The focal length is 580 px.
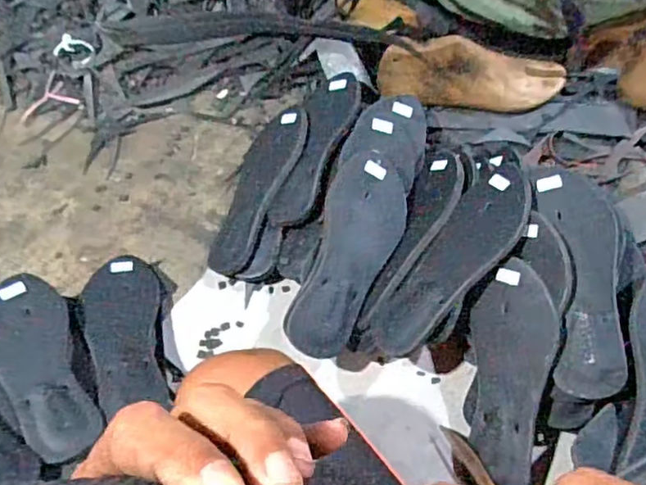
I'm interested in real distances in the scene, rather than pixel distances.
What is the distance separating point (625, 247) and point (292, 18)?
55.8cm

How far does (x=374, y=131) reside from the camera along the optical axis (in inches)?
27.67

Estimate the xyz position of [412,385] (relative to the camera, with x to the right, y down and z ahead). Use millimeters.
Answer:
(101, 160, 644)

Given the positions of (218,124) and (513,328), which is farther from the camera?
(218,124)

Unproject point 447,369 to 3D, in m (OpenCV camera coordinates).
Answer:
(0.140, 0.141, 0.640)

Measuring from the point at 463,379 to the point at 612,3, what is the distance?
1.650 feet

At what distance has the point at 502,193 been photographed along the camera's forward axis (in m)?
0.611

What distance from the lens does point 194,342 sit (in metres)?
0.700

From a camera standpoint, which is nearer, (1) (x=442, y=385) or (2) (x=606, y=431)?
(2) (x=606, y=431)

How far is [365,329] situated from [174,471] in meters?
0.479

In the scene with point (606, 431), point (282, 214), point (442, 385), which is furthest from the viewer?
point (282, 214)

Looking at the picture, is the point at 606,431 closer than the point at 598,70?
Yes

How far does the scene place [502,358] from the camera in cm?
57.9

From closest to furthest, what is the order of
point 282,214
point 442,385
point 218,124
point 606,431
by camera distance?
1. point 606,431
2. point 442,385
3. point 282,214
4. point 218,124

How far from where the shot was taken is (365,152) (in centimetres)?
68.3

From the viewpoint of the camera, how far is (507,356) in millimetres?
576

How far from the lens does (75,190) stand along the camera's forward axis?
32.43 inches

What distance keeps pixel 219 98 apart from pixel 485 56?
0.381 metres

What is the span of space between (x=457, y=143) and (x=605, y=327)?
0.320 m

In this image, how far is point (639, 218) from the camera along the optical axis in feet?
2.011

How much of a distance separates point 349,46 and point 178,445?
0.725m

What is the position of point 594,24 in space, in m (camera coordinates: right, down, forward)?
(0.350, -0.280, 0.721)

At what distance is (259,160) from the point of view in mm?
768
